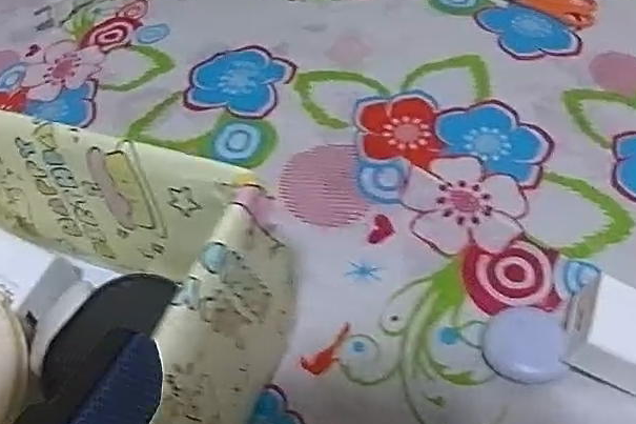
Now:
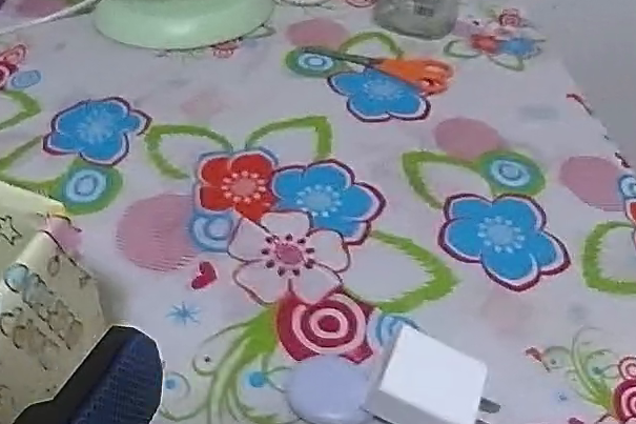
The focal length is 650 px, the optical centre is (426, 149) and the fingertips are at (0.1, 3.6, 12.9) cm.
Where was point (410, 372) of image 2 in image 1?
[603, 319]
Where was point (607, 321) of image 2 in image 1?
out of view
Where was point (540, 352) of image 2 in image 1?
out of view
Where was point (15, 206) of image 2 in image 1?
[192, 177]
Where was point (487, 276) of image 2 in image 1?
out of view
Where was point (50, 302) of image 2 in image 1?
[244, 277]
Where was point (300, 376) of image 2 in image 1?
[493, 329]
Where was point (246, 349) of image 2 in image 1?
[434, 305]
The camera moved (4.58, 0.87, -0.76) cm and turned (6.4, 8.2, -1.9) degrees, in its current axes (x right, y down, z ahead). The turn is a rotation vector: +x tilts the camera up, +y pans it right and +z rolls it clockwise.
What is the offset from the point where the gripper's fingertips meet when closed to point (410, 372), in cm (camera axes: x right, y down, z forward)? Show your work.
Same point in image 1: (603, 319)
Lens distortion: too large to triangulate
Depth by eye ≈ 26.5 cm
Right of the camera ≈ -0.7 cm
Down from the camera ≈ 9.5 cm
Offset = (right, down, depth) − fingertips = (-0.7, 9.5, 26.5) − (0.1, 3.6, 12.9) = (-0.8, 5.9, 13.6) cm
Between the fingers? no
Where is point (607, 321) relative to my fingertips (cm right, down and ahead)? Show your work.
Same point in image 1: out of view, so can't triangulate
Depth by eye ≈ 34.9 cm
Right of the camera ≈ 10.3 cm
Down from the camera ≈ 9.8 cm
Offset = (right, down, depth) − fingertips = (10.3, 9.8, 34.9) − (0.1, 3.6, 12.9) = (10.2, 6.2, 22.0) cm
Between the fingers? no
